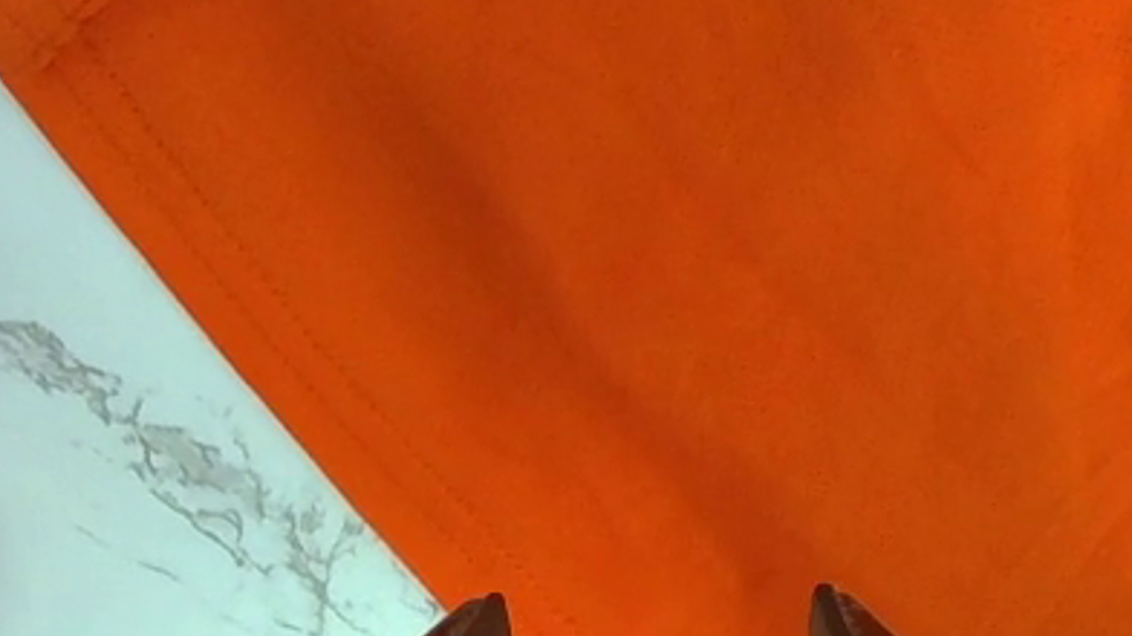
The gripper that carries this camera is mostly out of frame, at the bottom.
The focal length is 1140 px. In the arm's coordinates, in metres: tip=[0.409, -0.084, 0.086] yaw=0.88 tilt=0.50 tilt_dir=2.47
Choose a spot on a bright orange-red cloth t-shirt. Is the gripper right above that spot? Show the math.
Bright orange-red cloth t-shirt: at (1006, 215)
Where the gripper would land: (662, 440)
Gap right in the image ≈ 0.061 m
Gap up in the image ≈ 0.041 m
Image right, in the arm's axes = (cos(yaw), sin(yaw)) = (cos(0.88), sin(0.88)) = (0.637, 0.771)
Image up, in the arm's axes = (-sin(yaw), cos(yaw)) = (-0.771, 0.637)
Move = gap right × image right + gap up × image up = 0.061 × (0.637, 0.771) + 0.041 × (-0.771, 0.637) = (0.007, 0.073) m
New position = tip + move = (0.409, -0.084) + (0.007, 0.073) = (0.416, -0.011) m
Length of the move = √(0.007² + 0.073²) = 0.073 m
Lined up (within 0.02 m)? 0.073 ≥ 0.02, so no
